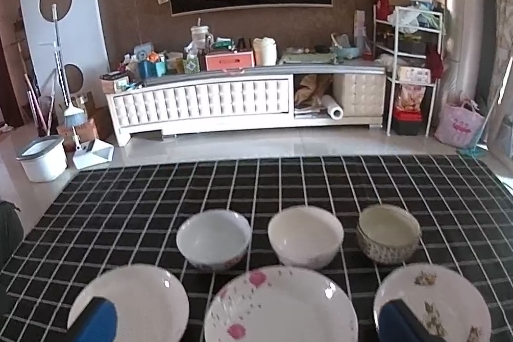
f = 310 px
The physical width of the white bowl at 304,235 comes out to one hundred thirteen millimetres.
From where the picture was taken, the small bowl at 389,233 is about four hundred forty-nine millimetres away.
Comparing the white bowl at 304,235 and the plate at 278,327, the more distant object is the white bowl.
